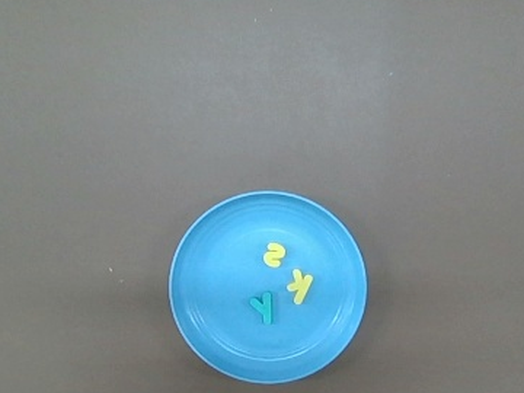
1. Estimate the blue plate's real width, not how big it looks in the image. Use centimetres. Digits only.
19.6
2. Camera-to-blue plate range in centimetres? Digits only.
58.4
